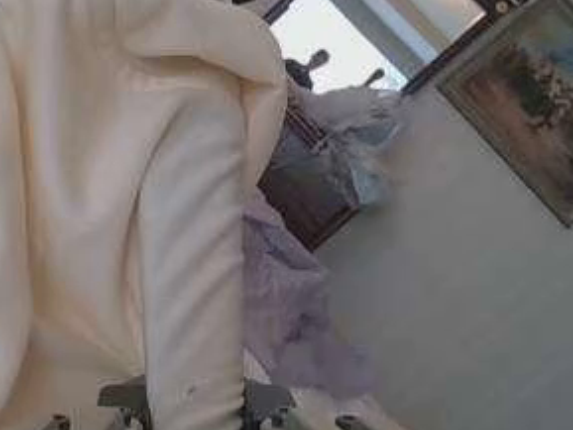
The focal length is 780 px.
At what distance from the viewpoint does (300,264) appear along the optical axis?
1217 mm

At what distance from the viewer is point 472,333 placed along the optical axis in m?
3.456

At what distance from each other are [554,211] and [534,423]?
886 millimetres

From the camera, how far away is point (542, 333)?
11.240 feet

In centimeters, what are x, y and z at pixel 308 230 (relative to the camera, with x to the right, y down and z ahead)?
(7.6, 6.1, 303.8)

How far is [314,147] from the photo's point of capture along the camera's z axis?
3031mm

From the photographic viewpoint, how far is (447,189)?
3.465 meters

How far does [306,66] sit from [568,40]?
41.52 inches

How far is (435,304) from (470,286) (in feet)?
0.537

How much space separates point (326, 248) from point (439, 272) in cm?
48.3

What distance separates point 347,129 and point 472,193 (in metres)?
0.745

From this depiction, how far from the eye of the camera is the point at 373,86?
135.53 inches

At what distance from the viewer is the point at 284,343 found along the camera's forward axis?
1.047 metres

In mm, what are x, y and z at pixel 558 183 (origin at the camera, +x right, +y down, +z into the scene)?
(1094, -129, 3411)

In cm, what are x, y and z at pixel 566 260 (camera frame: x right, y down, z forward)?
(112.8, 18.9, 341.6)

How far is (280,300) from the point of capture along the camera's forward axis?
1.081 meters

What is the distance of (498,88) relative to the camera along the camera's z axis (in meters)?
3.428
